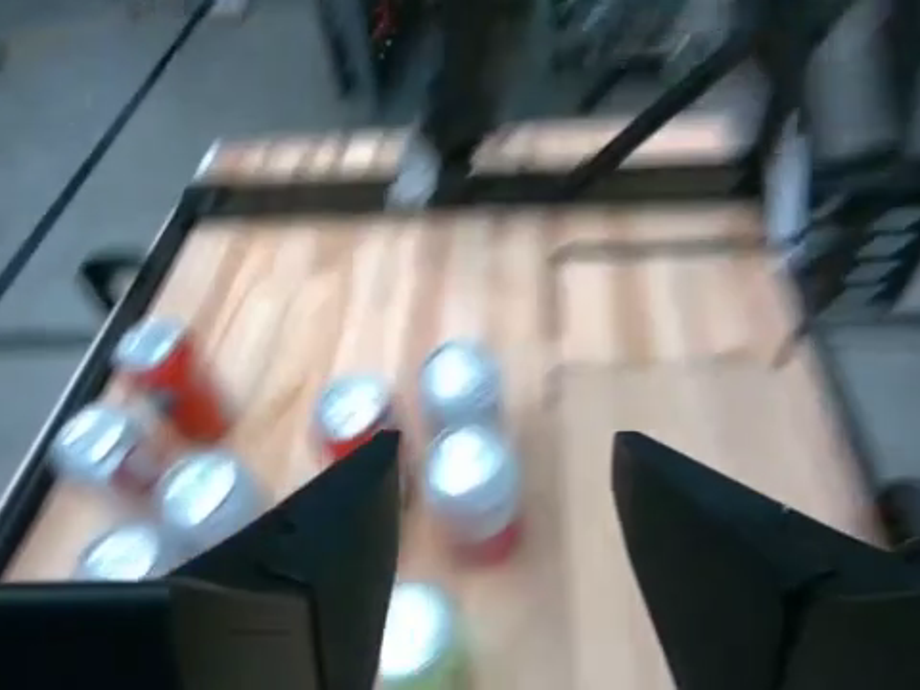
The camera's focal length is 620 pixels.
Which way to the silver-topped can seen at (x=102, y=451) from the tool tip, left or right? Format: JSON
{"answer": "left"}
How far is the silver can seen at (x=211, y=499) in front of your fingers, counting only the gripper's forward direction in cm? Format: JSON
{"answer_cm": 26.5}
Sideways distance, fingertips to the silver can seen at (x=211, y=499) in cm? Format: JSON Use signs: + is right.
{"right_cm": -17.5}
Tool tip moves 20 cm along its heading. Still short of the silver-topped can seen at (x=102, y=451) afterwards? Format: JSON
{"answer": true}
